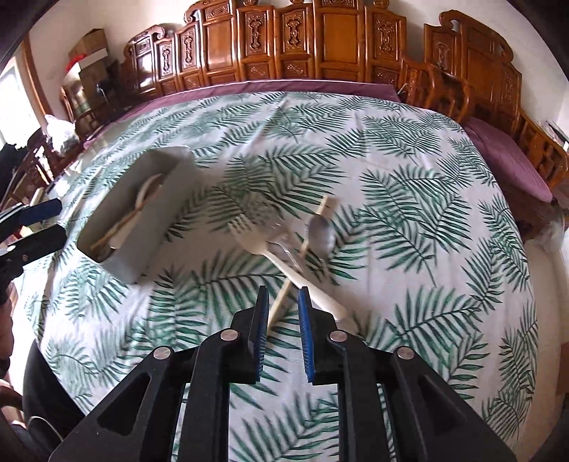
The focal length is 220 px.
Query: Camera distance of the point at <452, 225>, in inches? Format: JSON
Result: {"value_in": 8.9}
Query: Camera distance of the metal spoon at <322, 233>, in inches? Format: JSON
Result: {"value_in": 9.3}
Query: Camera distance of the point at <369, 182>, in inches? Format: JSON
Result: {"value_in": 11.0}
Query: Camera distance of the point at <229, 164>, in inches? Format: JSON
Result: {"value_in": 13.0}
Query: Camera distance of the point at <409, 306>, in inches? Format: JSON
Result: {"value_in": 7.2}
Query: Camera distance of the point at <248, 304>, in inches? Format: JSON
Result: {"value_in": 7.9}
